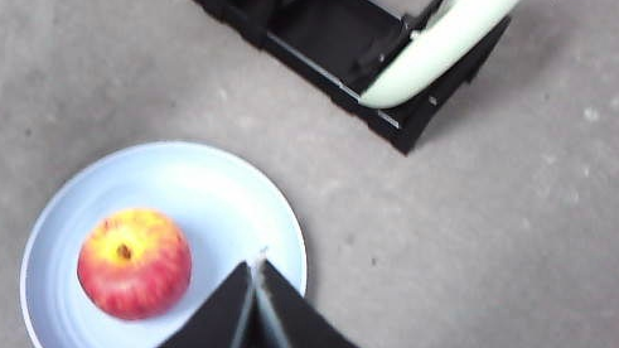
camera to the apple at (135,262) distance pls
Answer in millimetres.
356 mm.
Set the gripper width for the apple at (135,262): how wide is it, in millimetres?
That'd be about 72 mm.
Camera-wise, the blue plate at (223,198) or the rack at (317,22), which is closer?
The blue plate is nearer the lens.
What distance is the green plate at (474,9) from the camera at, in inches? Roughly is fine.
Its depth is about 14 in.
